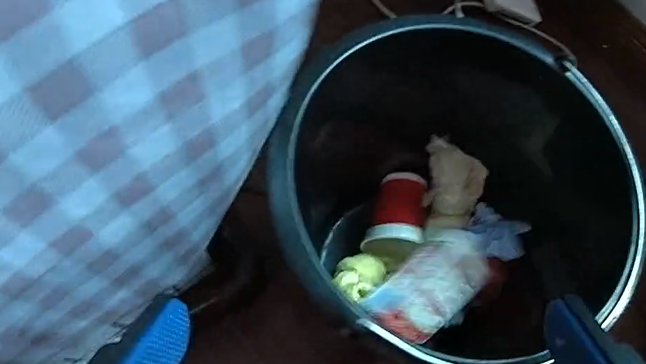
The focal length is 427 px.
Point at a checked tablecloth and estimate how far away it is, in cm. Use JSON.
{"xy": [48, 35], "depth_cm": 7.0}
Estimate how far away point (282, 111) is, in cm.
23.0
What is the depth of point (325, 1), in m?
0.62
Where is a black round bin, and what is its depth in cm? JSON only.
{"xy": [625, 147], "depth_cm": 25.0}
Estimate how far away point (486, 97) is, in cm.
33.2
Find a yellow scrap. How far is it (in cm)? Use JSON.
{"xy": [355, 275], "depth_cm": 38.4}
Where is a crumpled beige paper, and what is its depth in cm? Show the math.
Pixel: (455, 175)
Edges: (430, 184), (486, 183)
Apparent span = √((486 − 430)² + (184 − 183)²) = 56 px
Real span ≈ 5.3 cm
Depth = focal length × real span ÷ apparent span = 427 × 5.3 ÷ 56 = 40.4 cm
